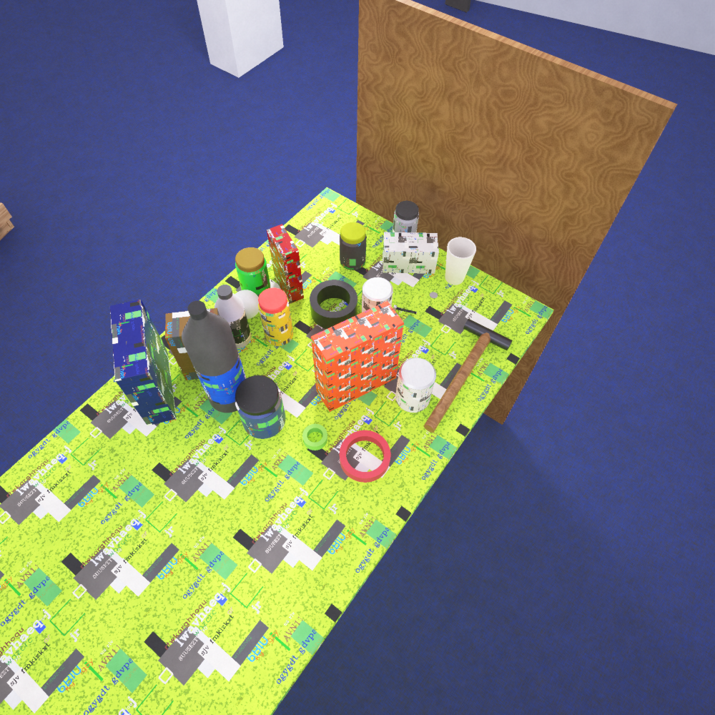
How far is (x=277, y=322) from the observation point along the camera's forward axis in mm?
1204

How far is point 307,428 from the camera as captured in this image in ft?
3.81

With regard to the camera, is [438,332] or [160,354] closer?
[160,354]

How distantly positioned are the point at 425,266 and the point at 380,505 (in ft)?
1.95

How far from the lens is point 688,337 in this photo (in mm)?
2402

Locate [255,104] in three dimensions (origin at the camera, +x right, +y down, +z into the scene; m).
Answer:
(-0.572, -1.422, 3.193)

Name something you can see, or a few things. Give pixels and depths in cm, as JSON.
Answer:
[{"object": "jar", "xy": [260, 407], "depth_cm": 107.4}]

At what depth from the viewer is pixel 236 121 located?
10.198ft

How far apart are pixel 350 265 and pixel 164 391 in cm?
53.6

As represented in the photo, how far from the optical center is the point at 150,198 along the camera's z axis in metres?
2.79

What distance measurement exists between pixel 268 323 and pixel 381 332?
281 millimetres

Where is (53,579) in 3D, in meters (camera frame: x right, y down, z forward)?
(-0.546, 0.398, 1.021)

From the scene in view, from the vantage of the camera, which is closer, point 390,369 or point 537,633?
point 390,369

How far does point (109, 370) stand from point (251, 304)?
1263mm

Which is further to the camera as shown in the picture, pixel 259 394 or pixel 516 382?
pixel 516 382

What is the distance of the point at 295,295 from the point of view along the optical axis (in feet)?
4.38

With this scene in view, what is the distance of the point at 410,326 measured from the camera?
52.05 inches

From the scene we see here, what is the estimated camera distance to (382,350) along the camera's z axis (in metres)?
1.11
